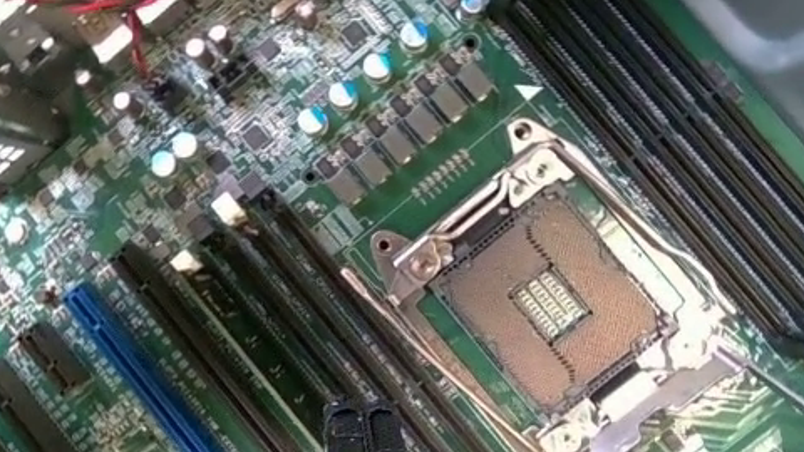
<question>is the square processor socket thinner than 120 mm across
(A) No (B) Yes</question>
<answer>(B)</answer>
